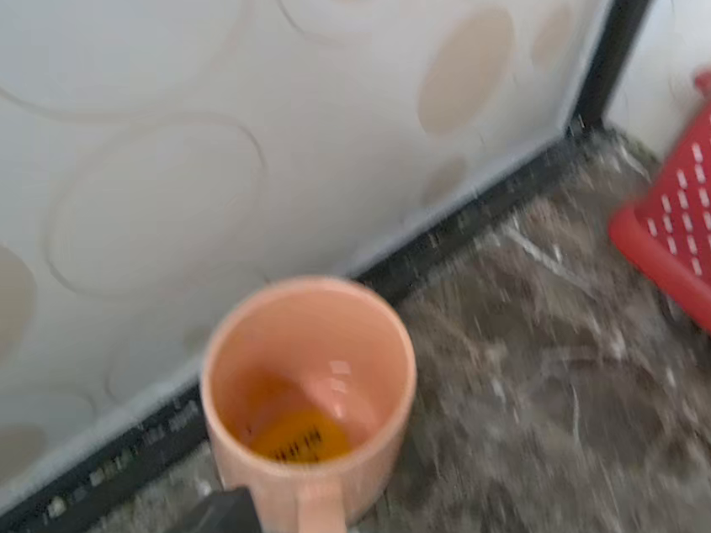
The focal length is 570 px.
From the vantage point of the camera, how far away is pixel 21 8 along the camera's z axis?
0.221 m

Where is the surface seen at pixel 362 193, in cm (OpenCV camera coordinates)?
(0.8, -5.0, 42.2)

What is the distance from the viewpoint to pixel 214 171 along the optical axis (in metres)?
0.321

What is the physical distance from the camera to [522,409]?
0.362 m

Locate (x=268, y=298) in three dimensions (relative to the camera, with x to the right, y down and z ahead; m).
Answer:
(-0.036, 0.013, 0.292)

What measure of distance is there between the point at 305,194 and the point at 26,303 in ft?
0.472

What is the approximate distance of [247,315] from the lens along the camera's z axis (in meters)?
0.288

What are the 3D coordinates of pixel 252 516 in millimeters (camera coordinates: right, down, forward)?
(-15, 38, 109)

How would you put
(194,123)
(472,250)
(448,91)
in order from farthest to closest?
(472,250)
(448,91)
(194,123)

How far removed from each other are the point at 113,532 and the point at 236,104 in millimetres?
201

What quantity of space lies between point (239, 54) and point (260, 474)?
6.76 inches

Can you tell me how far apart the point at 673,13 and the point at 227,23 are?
425 millimetres

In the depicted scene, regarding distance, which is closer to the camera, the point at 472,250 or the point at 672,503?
the point at 672,503

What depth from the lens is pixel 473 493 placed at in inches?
13.16

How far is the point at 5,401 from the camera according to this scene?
1.109ft

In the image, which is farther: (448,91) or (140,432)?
(448,91)

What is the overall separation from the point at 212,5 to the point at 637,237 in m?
0.328

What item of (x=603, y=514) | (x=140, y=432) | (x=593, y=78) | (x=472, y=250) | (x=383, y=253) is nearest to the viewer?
(x=603, y=514)

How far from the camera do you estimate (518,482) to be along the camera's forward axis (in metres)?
0.337

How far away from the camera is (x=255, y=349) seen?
0.296 metres

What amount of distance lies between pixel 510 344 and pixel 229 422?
0.189m

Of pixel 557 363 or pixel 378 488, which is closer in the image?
pixel 378 488

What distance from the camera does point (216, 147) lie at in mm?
311
